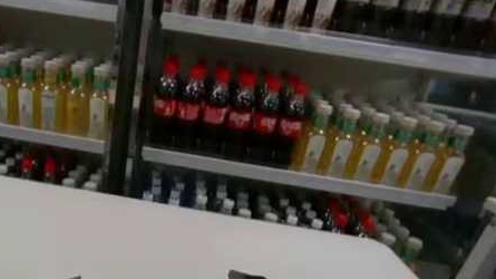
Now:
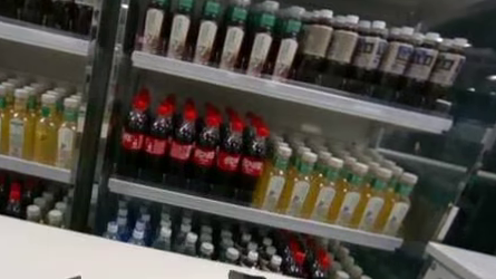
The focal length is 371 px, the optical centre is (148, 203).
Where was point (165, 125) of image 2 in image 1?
[198, 89]
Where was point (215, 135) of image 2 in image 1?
[250, 96]
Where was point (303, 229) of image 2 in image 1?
[345, 190]
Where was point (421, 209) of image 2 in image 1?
[478, 164]
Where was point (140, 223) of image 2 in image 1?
[175, 192]
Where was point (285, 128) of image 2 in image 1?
[325, 86]
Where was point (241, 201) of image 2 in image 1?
[279, 164]
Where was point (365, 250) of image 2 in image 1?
[412, 211]
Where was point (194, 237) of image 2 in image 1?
[231, 203]
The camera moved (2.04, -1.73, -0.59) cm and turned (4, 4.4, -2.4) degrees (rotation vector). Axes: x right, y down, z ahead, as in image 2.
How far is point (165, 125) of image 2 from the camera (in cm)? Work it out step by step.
Same point in image 1: (198, 89)
Lens distortion: small
With the camera's turn undone = (198, 89) rotated by (-4, -4.4, 2.4) degrees = (173, 119)
Shift in x = 173 − 165 = 8 px, too small to triangulate
Depth by eye ≈ 103.7 cm
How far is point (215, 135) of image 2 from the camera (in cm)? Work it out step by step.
Same point in image 1: (250, 96)
Lens distortion: small
With the camera's turn undone = (250, 96) rotated by (-4, -4.4, 2.4) degrees = (222, 129)
Shift in x = 222 − 215 = 7 px, too small to triangulate
Depth by eye ≈ 103.8 cm
